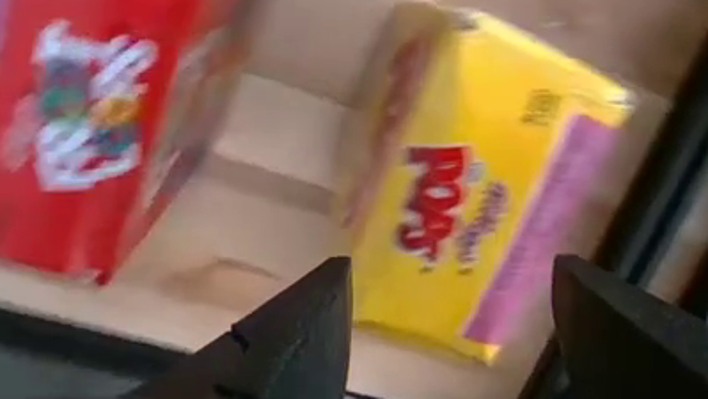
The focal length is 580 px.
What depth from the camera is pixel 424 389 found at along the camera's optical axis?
301 millimetres

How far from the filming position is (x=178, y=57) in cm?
11.5

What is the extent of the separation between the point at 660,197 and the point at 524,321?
0.299ft

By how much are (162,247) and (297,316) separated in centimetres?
19.6

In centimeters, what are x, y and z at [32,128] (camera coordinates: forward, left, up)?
(10.9, 5.8, 1.3)

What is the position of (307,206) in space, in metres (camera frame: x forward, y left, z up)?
(0.258, 0.020, -0.003)

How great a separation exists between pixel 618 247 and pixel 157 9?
9.31 inches

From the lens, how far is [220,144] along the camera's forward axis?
0.803ft

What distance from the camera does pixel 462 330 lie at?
13.9cm

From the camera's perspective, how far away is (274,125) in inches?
9.57

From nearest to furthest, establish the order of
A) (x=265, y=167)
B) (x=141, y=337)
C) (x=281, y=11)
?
(x=281, y=11) < (x=265, y=167) < (x=141, y=337)

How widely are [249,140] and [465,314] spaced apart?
139mm

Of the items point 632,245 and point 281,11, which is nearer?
point 281,11

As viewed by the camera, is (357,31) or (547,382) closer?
(357,31)

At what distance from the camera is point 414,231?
5.03 inches

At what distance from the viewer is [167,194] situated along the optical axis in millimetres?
154

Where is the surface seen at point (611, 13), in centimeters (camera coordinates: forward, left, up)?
(23.5, -11.1, 8.0)

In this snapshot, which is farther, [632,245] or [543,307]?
[543,307]

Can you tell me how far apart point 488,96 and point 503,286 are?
4.6 cm

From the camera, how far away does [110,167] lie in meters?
0.117

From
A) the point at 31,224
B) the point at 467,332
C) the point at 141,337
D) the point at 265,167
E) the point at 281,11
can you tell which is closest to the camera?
the point at 31,224

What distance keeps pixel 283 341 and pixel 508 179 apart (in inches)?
2.75

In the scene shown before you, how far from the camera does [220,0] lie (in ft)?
0.412
